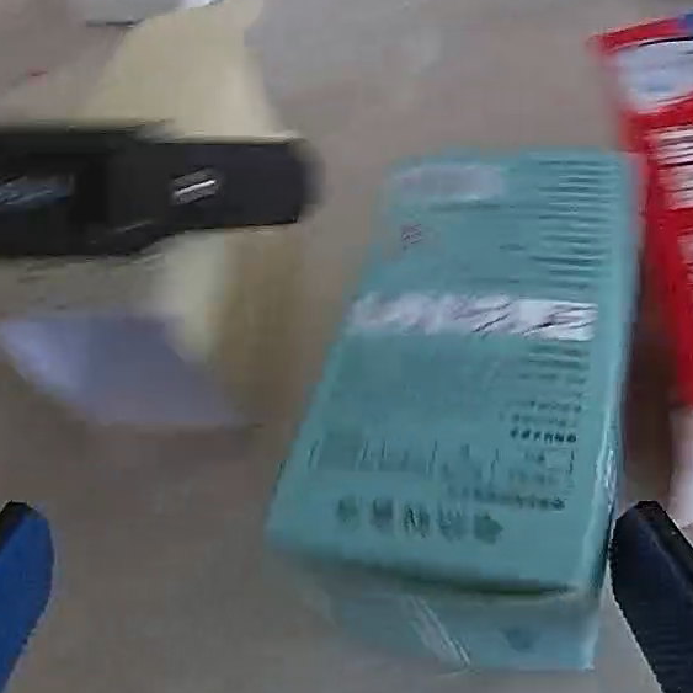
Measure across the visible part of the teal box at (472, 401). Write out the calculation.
True size ≈ 4.7 cm
Edges: (319, 384), (619, 418)
Size in the image = sqrt((619 - 319)^2 + (418 - 384)^2) = 302 px
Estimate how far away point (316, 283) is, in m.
0.206
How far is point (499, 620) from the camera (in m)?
0.102
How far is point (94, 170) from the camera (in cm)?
10.6
